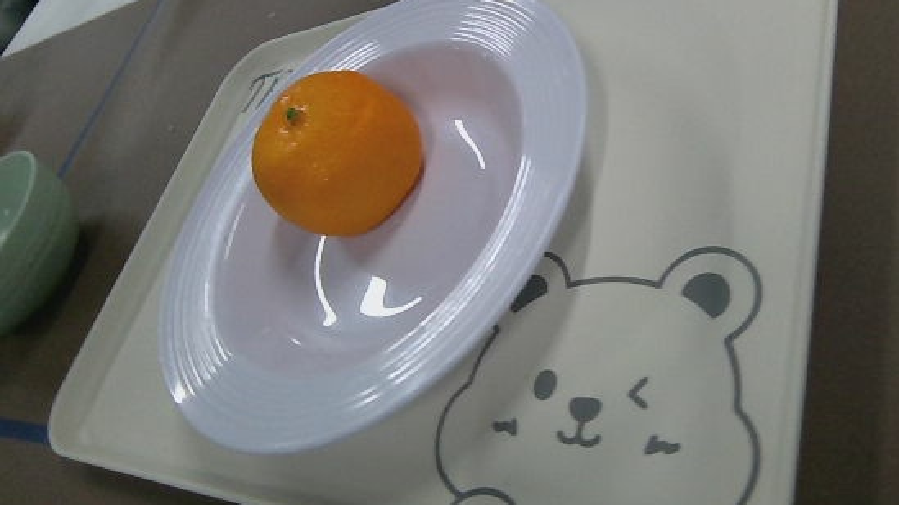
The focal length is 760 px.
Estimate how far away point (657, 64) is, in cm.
31.1
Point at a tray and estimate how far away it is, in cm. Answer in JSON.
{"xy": [722, 109], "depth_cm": 28.1}
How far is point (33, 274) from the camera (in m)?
0.453
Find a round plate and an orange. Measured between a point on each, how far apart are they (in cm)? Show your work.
Round plate: pixel (526, 125), depth ≈ 30.1 cm
Orange: pixel (336, 150), depth ≈ 31.3 cm
Difference across the image ≈ 7.9 cm
Depth difference = 31.3 − 30.1 = 1.2 cm
Straight-line distance = √(difference across the image² + depth difference²) = √(7.9² + 1.2²) = 8.0 cm
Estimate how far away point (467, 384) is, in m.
0.275
